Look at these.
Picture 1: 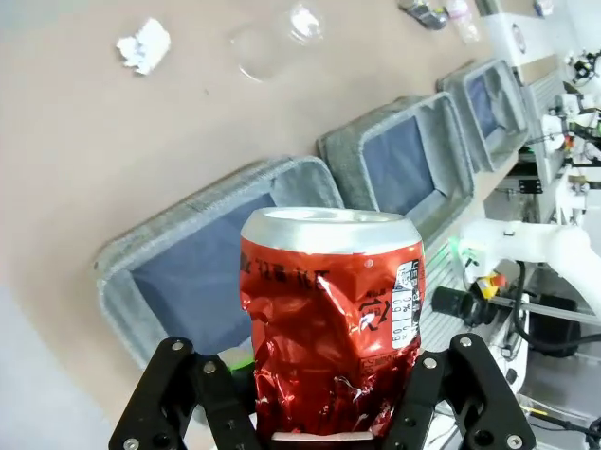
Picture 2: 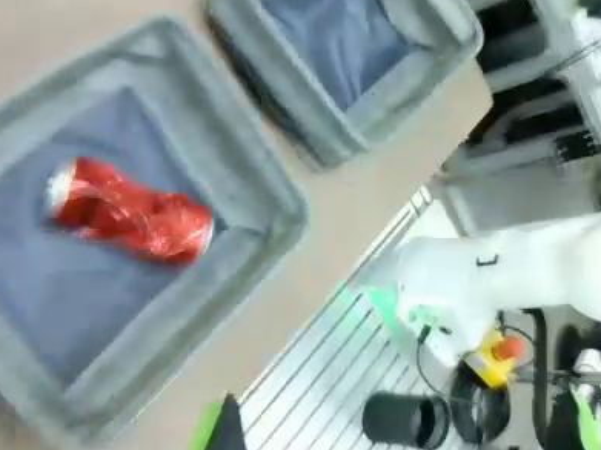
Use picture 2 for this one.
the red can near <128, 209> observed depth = 41 cm
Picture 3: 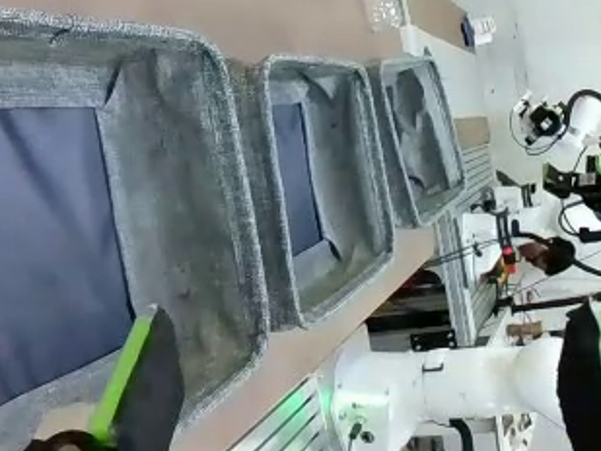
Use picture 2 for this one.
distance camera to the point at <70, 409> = 38 cm
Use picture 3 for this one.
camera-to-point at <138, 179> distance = 48 cm
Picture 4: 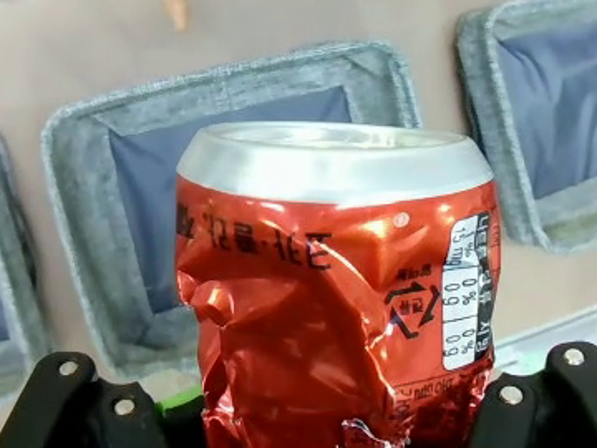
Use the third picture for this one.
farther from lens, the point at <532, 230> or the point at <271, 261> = The point at <532, 230>
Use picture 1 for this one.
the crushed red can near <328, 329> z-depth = 10 cm
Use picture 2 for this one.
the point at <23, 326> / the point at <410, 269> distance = 58 cm
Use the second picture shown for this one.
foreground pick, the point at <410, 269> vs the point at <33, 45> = The point at <33, 45>
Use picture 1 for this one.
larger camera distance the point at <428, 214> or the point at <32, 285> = The point at <428, 214>
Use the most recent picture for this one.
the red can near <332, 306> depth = 9 cm
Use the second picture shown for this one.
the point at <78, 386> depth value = 40 cm
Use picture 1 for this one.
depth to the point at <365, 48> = 53 cm
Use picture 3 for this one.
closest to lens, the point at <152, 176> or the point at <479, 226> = The point at <152, 176>
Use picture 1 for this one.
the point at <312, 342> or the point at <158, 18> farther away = The point at <158, 18>
